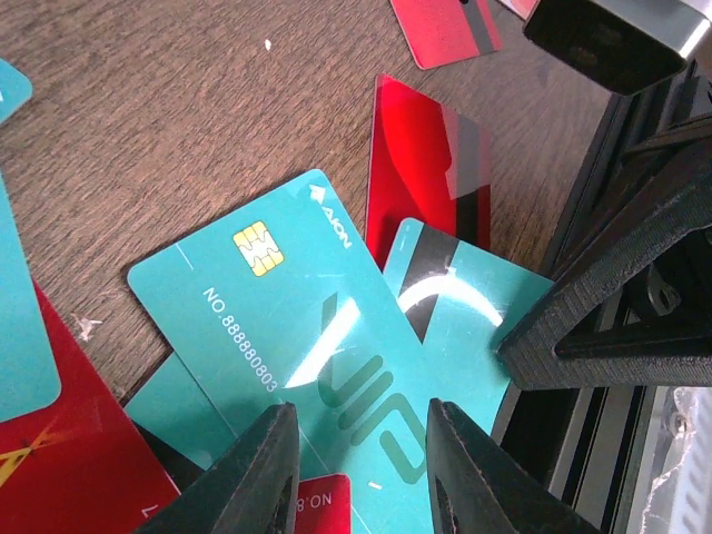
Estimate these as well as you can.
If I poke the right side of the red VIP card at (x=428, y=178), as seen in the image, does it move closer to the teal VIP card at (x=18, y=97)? Yes
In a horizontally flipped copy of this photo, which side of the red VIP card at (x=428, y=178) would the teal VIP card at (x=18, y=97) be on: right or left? Right
